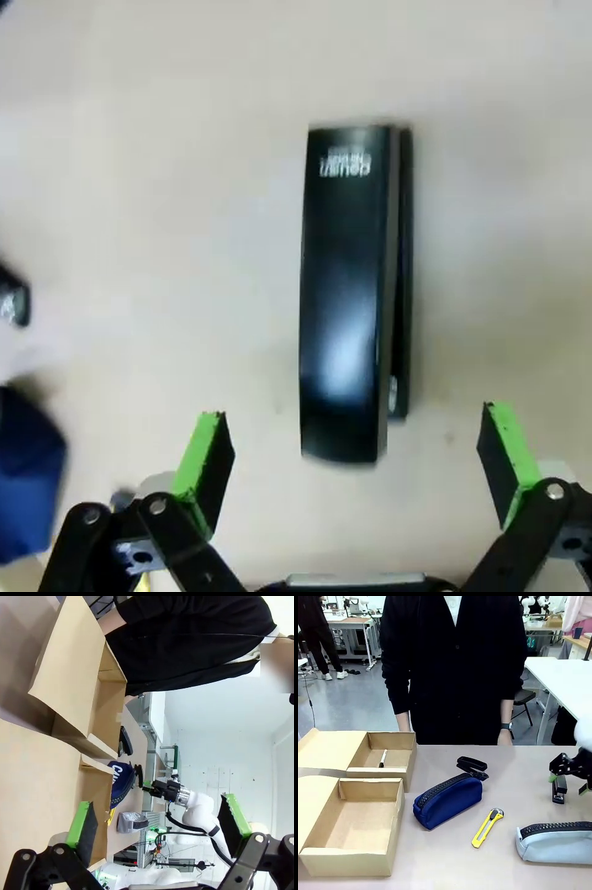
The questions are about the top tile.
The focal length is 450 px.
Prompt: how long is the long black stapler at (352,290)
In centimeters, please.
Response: 11.1 cm

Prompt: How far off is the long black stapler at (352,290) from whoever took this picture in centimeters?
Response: 13.7 cm

